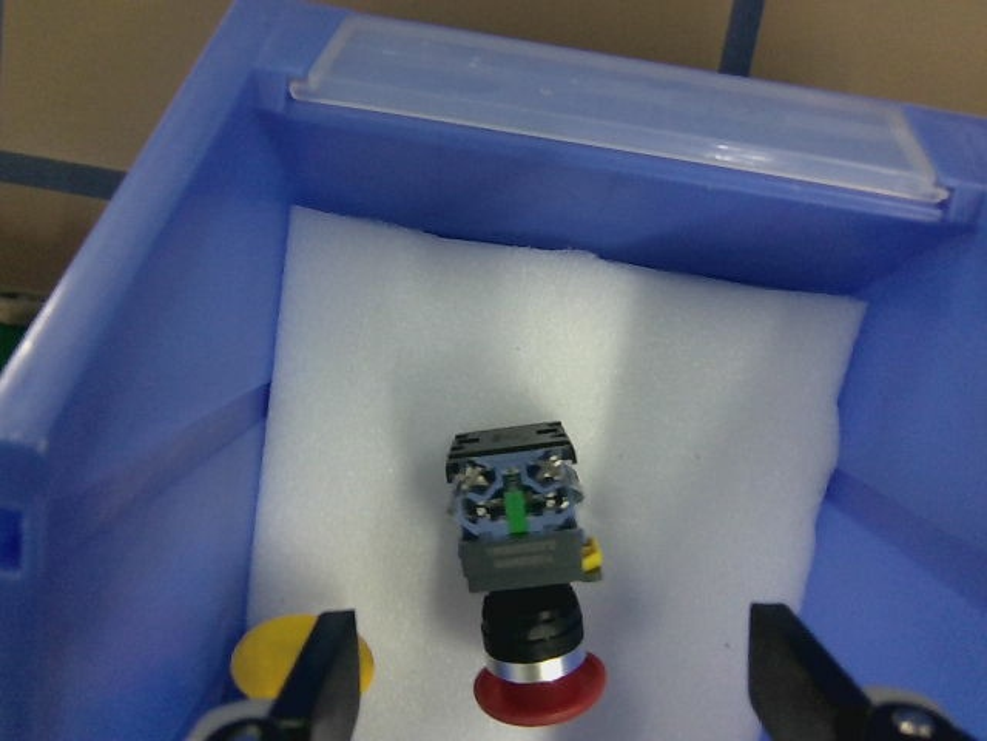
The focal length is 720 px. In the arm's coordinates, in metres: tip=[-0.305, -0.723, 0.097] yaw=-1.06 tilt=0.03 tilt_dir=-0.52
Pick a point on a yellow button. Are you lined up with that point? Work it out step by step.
Yellow button: pixel (275, 653)
Going straight down, the gripper lands at: (540, 586)
Error right in the image ≈ -0.072 m
Error up in the image ≈ -0.019 m
Image right, in the arm's axes = (cos(yaw), sin(yaw)) = (cos(-1.06), sin(-1.06)) = (0.489, -0.872)
Image up, in the arm's axes = (-sin(yaw), cos(yaw)) = (0.872, 0.489)
Move = error right × image right + error up × image up = -0.072 × (0.489, -0.872) + (-0.019) × (0.872, 0.489) = (-0.052, 0.053) m
Target = tip + move = (-0.305, -0.723) + (-0.052, 0.053) = (-0.357, -0.670) m
Distance to move = √((-0.052)² + 0.053²) = 0.074 m
Lined up (within 0.02 m)? 0.074 ≥ 0.02, so no
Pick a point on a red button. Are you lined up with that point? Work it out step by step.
Red button: pixel (523, 593)
Going straight down, the gripper lands at: (540, 586)
Error right in the image ≈ -0.004 m
Error up in the image ≈ -0.003 m
Image right, in the arm's axes = (cos(yaw), sin(yaw)) = (cos(-1.06), sin(-1.06)) = (0.489, -0.872)
Image up, in the arm's axes = (-sin(yaw), cos(yaw)) = (0.872, 0.489)
Move = error right × image right + error up × image up = -0.004 × (0.489, -0.872) + (-0.003) × (0.872, 0.489) = (-0.005, 0.002) m
Target = tip + move = (-0.305, -0.723) + (-0.005, 0.002) = (-0.310, -0.721) m
Distance to move = √((-0.005)² + 0.002²) = 0.005 m
Lined up (within 0.02 m)? 0.005 < 0.02, so yes
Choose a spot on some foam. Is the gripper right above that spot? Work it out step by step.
Foam: pixel (648, 402)
Going straight down, the gripper lands at: (540, 586)
Error right in the image ≈ 0.036 m
Error up in the image ≈ 0.043 m
Image right, in the arm's axes = (cos(yaw), sin(yaw)) = (cos(-1.06), sin(-1.06)) = (0.489, -0.872)
Image up, in the arm's axes = (-sin(yaw), cos(yaw)) = (0.872, 0.489)
Move = error right × image right + error up × image up = 0.036 × (0.489, -0.872) + 0.043 × (0.872, 0.489) = (0.055, -0.010) m
Target = tip + move = (-0.305, -0.723) + (0.055, -0.010) = (-0.250, -0.733) m
Distance to move = √(0.055² + (-0.010)²) = 0.056 m
Lined up (within 0.02 m)? 0.056 ≥ 0.02, so no
